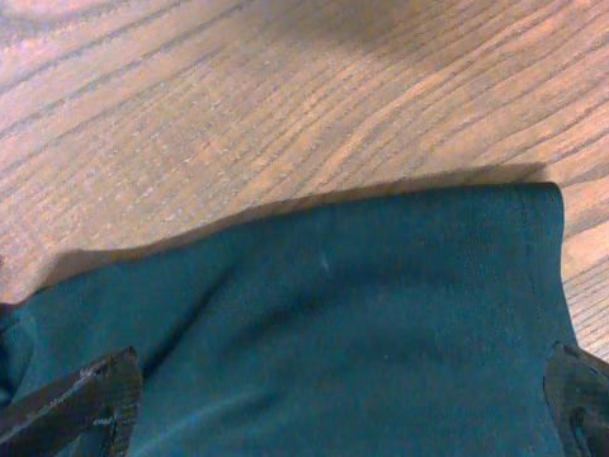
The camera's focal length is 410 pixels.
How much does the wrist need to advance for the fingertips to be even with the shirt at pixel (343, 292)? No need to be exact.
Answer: roughly 0.12 m
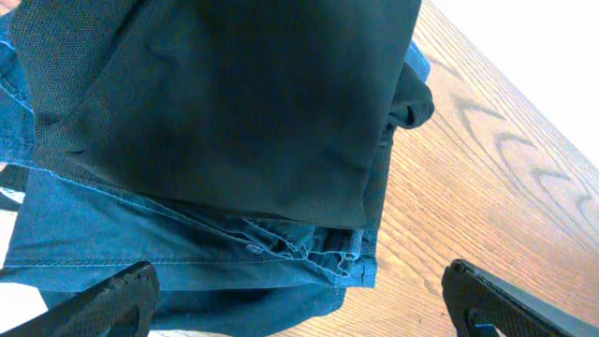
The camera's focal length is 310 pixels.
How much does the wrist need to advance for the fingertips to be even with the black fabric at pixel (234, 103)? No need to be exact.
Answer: roughly 0.09 m
